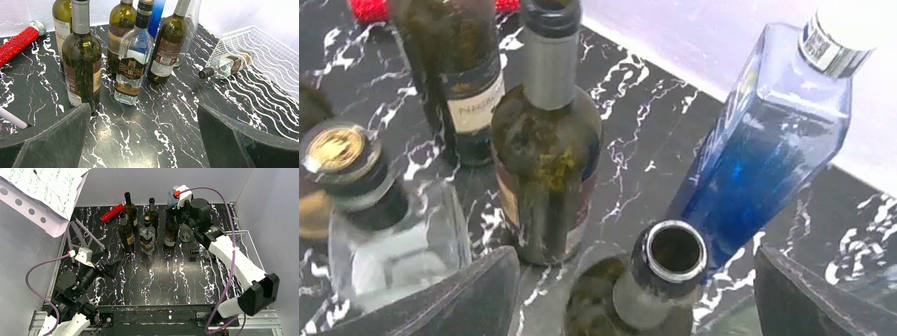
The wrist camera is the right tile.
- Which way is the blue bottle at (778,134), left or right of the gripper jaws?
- My answer: right.
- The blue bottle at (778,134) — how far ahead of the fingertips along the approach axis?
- 11.6 cm in the pointing direction.
